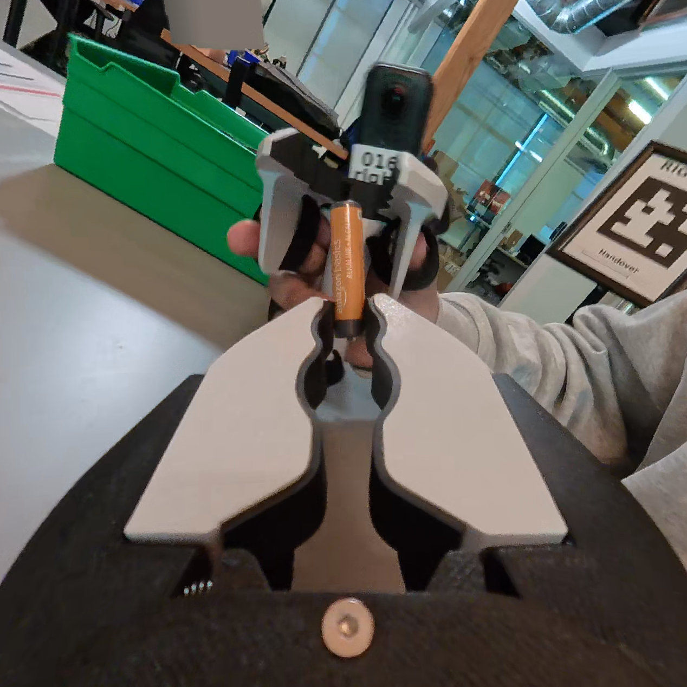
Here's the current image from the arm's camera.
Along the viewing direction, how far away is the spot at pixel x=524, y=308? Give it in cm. 316.5cm
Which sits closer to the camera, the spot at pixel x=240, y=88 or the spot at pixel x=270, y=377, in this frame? The spot at pixel x=270, y=377
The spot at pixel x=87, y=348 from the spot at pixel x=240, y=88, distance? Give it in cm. 163.8cm
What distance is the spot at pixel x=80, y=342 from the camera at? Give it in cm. 23.1cm
